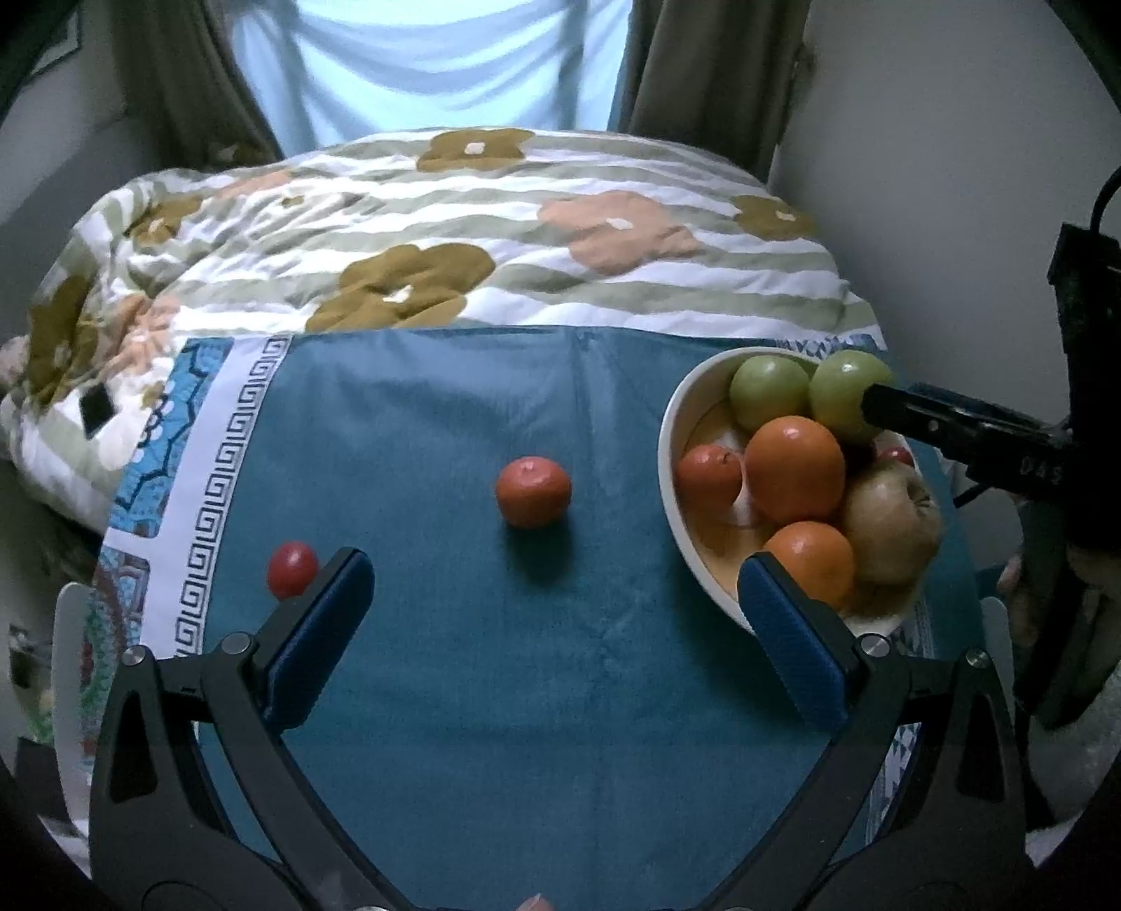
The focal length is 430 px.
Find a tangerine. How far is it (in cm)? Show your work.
Position in the image: (534, 492)
Endpoints: (497, 501), (571, 482)
Span in the image = √((571 − 497)² + (501 − 482)²) = 76 px
Actual span ≈ 3.8 cm
Distance from the camera = focal length × actual span / span in the image = 430 × 3.8 / 76 = 21.5 cm
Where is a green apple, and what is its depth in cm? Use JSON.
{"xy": [845, 392], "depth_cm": 19.2}
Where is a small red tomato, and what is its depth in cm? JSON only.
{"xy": [291, 568], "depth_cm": 17.7}
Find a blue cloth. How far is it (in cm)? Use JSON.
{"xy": [448, 665], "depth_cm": 18.2}
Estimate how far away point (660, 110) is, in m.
1.034
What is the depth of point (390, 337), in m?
0.296
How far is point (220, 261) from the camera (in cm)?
64.6
